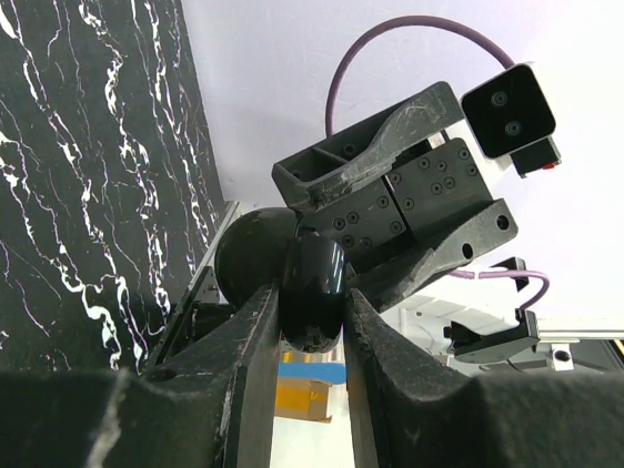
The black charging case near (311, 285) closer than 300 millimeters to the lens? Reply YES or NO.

YES

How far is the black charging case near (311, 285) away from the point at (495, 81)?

172 millimeters

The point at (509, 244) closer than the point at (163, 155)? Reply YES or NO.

NO

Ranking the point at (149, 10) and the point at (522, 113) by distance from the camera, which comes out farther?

The point at (149, 10)

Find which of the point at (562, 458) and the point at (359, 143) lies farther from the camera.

The point at (359, 143)

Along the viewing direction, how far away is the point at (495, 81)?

233 millimeters

